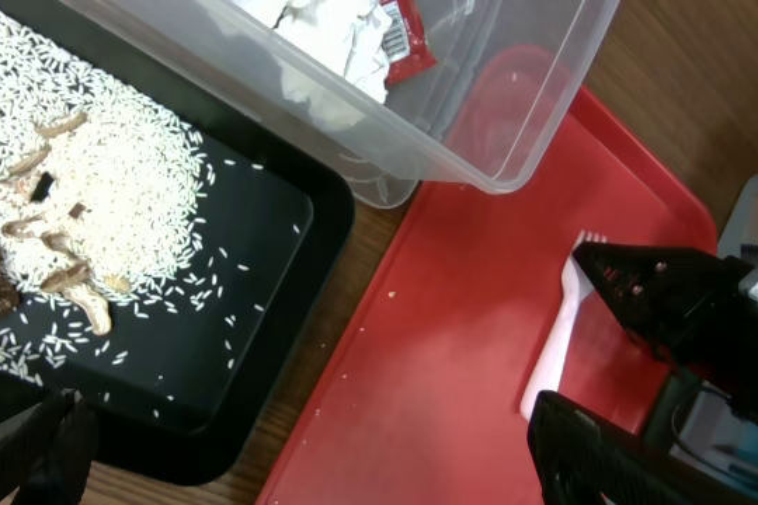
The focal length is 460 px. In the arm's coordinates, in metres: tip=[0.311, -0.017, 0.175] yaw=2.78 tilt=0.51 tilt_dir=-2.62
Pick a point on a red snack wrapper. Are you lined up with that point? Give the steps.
Red snack wrapper: at (406, 48)
Spot straight below the gripper: (205, 290)
Error right in the picture: about 0.121 m
Error up in the picture: about 0.149 m
Picture right, in the arm's axes = (cos(yaw), sin(yaw)) = (cos(2.78), sin(2.78)) = (-0.935, 0.354)
Picture up, in the arm's axes = (-sin(yaw), cos(yaw)) = (-0.354, -0.935)
Move = error right * picture right + error up * picture up = 0.121 * (-0.935, 0.354) + 0.149 * (-0.354, -0.935) = (-0.166, -0.096) m
Target = tip + move = (0.311, -0.017) + (-0.166, -0.096) = (0.145, -0.113) m
Distance to move = sqrt((-0.166)^2 + (-0.096)^2) = 0.192 m
Lined up (within 0.02 m)? 0.192 >= 0.02, so no
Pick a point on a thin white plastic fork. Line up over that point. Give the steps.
Thin white plastic fork: at (574, 282)
Spot straight below the gripper: (205, 290)
Error right in the picture: about 0.290 m
Error up in the picture: about -0.006 m
Picture right, in the arm's axes = (cos(yaw), sin(yaw)) = (cos(2.78), sin(2.78)) = (-0.935, 0.354)
Picture up, in the arm's axes = (-sin(yaw), cos(yaw)) = (-0.354, -0.935)
Move = error right * picture right + error up * picture up = 0.290 * (-0.935, 0.354) + (-0.006) * (-0.354, -0.935) = (-0.269, 0.108) m
Target = tip + move = (0.311, -0.017) + (-0.269, 0.108) = (0.042, 0.091) m
Distance to move = sqrt((-0.269)^2 + 0.108^2) = 0.290 m
Already lined up (within 0.02 m)? 0.290 >= 0.02, so no
